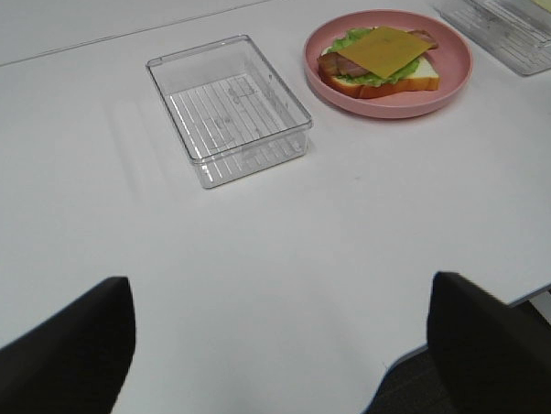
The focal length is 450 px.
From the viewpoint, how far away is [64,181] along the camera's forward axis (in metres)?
0.488

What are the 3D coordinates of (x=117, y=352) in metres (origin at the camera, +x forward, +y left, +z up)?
(0.110, 0.037, -0.034)

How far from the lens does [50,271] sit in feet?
1.376

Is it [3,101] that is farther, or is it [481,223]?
[3,101]

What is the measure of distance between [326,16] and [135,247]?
0.462m

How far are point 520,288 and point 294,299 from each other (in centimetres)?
19.4

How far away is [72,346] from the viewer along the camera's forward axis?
0.089 m

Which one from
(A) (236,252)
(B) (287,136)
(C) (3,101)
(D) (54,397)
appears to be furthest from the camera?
(C) (3,101)

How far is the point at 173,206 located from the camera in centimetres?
46.2

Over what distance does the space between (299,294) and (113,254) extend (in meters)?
0.179

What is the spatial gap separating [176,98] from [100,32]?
0.691 feet

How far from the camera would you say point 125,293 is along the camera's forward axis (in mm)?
115

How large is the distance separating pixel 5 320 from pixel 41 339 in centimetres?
36.2

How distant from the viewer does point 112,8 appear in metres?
0.715

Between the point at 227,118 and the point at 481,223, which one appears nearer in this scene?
the point at 481,223

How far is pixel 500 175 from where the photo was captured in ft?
1.549

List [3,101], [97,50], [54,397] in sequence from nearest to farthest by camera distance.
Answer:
[54,397]
[3,101]
[97,50]

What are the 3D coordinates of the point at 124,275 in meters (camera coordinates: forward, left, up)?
(0.414, 0.136, -0.061)

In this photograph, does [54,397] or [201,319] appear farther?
[201,319]

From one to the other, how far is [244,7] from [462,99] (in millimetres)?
368

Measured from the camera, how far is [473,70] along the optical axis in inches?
23.03

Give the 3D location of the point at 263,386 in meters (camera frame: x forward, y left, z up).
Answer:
(0.350, 0.009, -0.135)

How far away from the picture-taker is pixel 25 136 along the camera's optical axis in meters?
0.534
